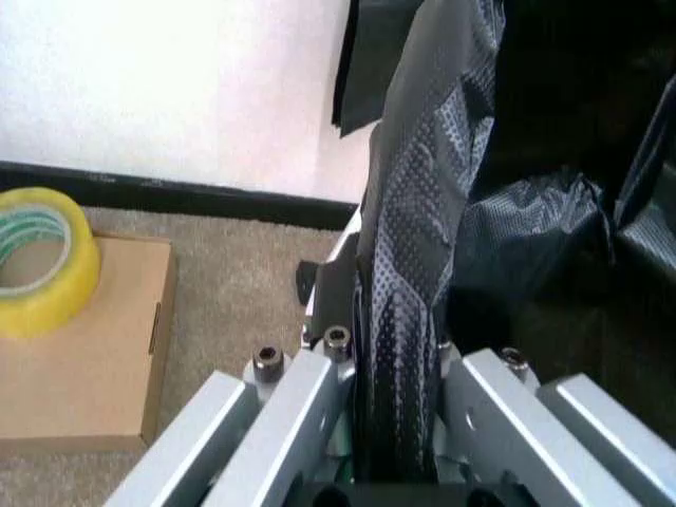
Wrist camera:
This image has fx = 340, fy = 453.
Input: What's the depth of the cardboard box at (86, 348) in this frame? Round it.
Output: 37 centimeters.
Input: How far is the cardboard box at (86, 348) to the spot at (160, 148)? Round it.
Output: 20 centimeters.
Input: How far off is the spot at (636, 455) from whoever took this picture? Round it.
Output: 6 centimeters.
